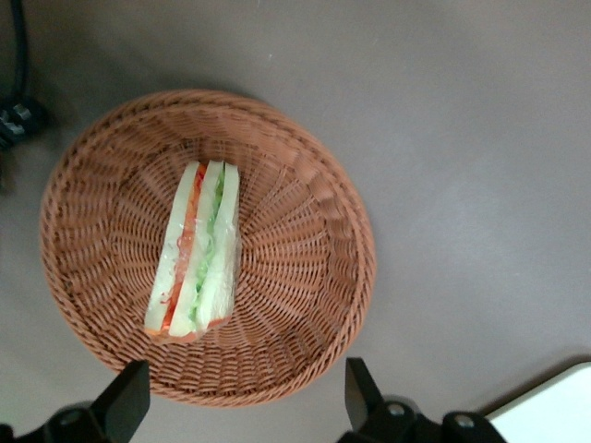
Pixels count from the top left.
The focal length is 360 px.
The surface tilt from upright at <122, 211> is 88 degrees.
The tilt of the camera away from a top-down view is 16 degrees.
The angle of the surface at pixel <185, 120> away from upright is 28 degrees.
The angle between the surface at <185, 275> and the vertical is 42 degrees.
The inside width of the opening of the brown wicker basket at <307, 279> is 27.0 centimeters.
